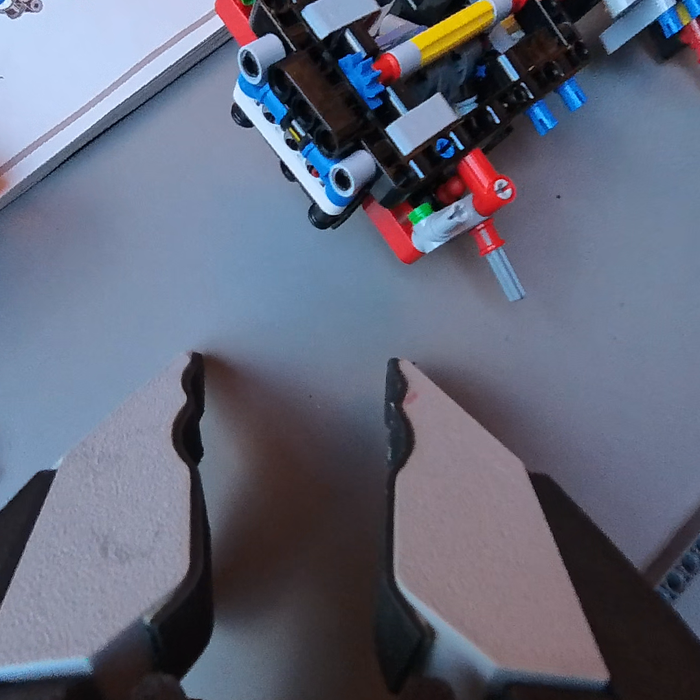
The camera's distance to point (x=105, y=255) comes out to 15.5 centimetres.
The z-distance from the camera to point (x=41, y=673) is 5.4 centimetres.
Checking point (x=44, y=373) against point (x=533, y=276), the one with less depth is point (x=44, y=373).
Along the viewing axis, point (x=487, y=58) lies beyond point (x=337, y=596) by 3.0 centimetres.
The depth of point (x=512, y=89) is 15.4 centimetres.
Measured point to point, point (x=487, y=58) and point (x=41, y=673) are 18.1 centimetres apart.
